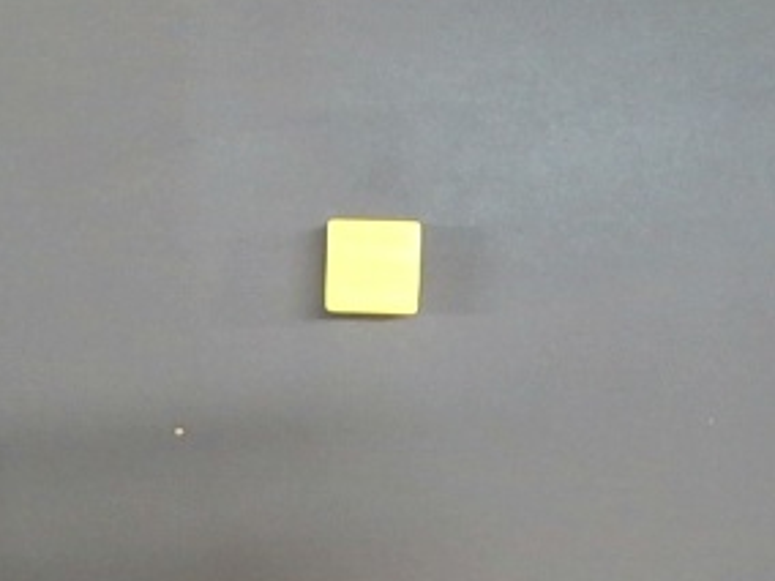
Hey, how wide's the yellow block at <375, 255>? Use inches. 1.9 in
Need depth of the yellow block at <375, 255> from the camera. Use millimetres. 560 mm
